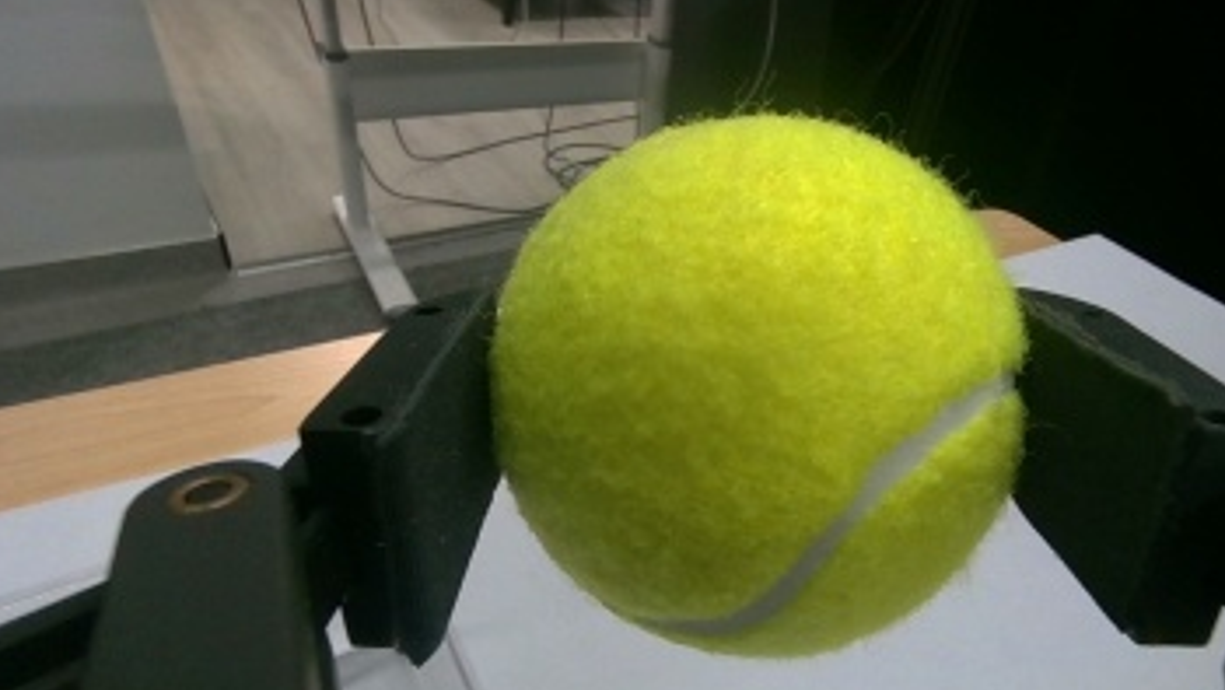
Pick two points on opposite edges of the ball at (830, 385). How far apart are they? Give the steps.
Physical size ≈ 6.4 cm
Edge pixels: (495, 385), (1013, 385)
Size in pixels = 1013 - 495 = 518 px
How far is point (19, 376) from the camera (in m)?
1.30
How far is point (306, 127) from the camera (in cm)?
222.1
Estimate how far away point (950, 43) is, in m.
1.46
